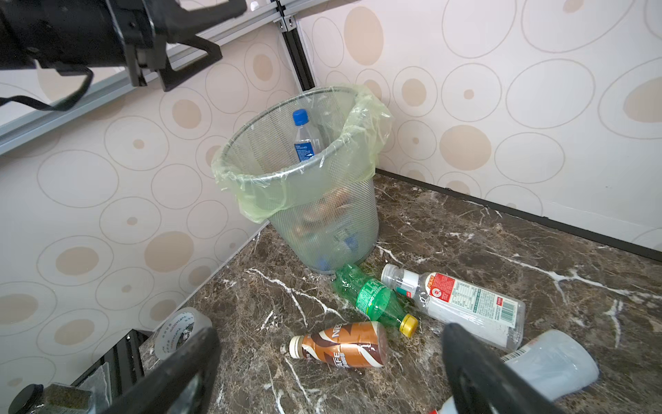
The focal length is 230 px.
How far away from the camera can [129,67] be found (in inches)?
7.89

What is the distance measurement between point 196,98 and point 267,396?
22.82 inches

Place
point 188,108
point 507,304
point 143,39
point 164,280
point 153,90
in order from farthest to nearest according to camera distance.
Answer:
point 164,280
point 188,108
point 153,90
point 507,304
point 143,39

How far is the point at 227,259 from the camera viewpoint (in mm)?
699

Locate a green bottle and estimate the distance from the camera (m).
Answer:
[373, 298], 0.384 m

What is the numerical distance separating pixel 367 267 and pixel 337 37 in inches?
19.71

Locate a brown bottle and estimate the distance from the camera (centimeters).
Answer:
[340,345], 35.3 centimeters

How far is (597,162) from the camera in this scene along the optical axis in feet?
1.220

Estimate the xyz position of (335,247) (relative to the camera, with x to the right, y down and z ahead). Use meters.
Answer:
(0.012, 0.080, 0.471)

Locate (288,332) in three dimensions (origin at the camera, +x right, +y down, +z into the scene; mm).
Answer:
(-79, 231, 452)

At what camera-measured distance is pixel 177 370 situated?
7.1 centimetres

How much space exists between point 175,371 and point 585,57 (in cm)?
51.6

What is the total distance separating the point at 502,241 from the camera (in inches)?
17.47

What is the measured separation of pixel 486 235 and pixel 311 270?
371mm

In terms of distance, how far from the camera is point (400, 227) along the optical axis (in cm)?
53.7

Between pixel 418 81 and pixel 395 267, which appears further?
pixel 418 81

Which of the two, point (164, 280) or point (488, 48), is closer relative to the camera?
point (488, 48)

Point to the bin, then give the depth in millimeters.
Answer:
(322, 229), 432 millimeters

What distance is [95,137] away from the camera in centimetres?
43.4

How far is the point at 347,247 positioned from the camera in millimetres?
478

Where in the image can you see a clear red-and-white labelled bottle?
(458, 298)
